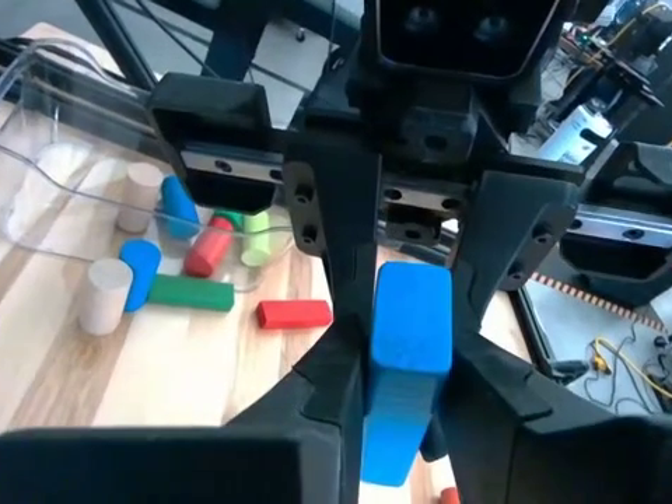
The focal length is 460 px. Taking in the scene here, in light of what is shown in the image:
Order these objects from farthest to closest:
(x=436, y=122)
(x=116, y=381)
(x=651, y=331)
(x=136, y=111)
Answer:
(x=651, y=331) → (x=136, y=111) → (x=116, y=381) → (x=436, y=122)

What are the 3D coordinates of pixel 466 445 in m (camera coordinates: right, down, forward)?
(0.024, 0.036, 0.083)

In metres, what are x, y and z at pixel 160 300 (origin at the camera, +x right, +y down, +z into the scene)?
(-0.150, 0.042, 0.397)

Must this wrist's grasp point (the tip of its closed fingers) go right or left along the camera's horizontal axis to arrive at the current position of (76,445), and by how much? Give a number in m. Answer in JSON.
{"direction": "left", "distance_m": 0.035}

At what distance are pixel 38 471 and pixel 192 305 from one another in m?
0.391

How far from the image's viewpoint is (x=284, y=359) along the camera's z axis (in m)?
0.428

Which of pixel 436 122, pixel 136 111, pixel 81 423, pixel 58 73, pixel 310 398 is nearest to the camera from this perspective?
pixel 310 398

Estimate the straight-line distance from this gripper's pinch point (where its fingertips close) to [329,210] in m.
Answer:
0.047

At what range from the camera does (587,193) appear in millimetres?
152

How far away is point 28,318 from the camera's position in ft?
1.131

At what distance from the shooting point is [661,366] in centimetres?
270.9

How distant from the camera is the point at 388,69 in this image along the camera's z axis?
13.9cm

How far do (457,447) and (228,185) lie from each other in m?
0.136

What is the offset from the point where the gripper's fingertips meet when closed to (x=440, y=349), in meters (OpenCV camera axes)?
(0.004, -0.001, -0.025)

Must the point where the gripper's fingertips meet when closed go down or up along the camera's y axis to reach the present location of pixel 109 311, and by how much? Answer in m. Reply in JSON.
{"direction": "down", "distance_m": 0.025}

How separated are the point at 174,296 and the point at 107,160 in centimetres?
18.9

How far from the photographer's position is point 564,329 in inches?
97.18

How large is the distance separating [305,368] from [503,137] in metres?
0.109

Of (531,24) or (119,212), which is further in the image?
(119,212)

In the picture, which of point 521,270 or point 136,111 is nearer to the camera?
point 521,270

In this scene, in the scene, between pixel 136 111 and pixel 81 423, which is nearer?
pixel 81 423

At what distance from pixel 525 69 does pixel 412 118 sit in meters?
0.036

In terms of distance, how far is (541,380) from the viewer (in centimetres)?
7.0

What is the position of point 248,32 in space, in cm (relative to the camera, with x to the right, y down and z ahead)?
(-15.0, -37.7, 79.1)

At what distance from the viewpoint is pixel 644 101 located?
3241 mm

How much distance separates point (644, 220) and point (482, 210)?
0.062 meters

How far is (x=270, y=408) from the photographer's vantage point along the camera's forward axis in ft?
0.207
